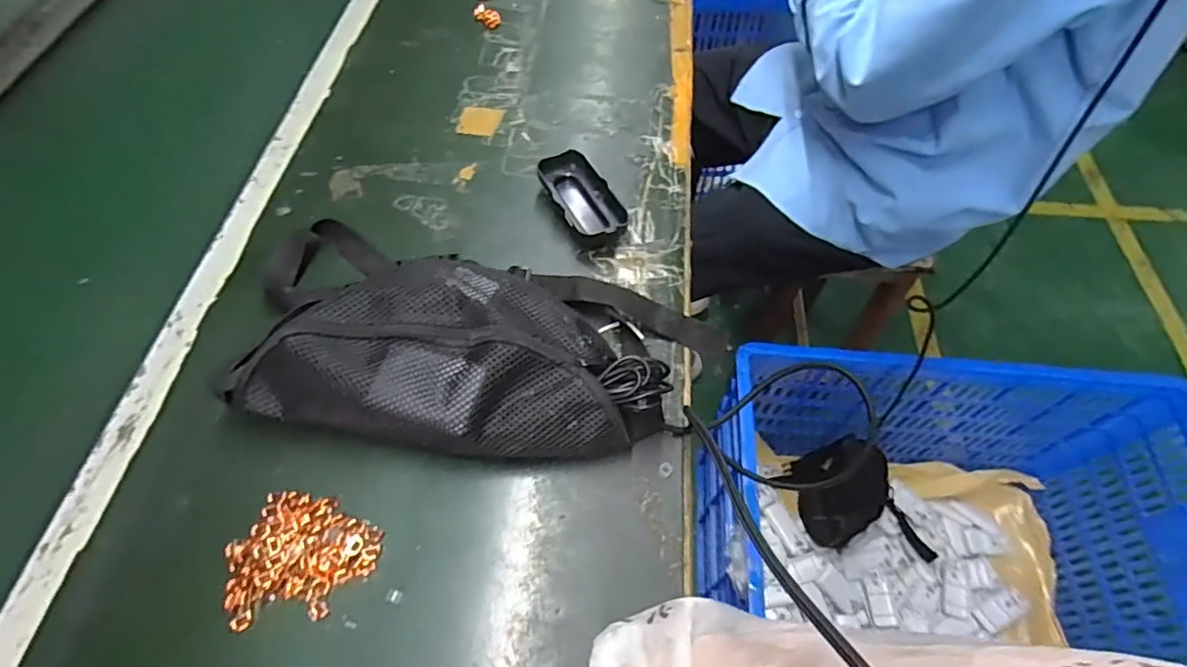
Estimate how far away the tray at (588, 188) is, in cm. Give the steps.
Opposite edges: (556, 154), (609, 234)
Real span ≈ 9.1 cm
Apparent span = √((609 - 556)² + (234 - 154)²) = 96 px
Focal length ≈ 580 px
Distance = focal length × real span / apparent span = 580 × 9.1 / 96 = 55.0 cm
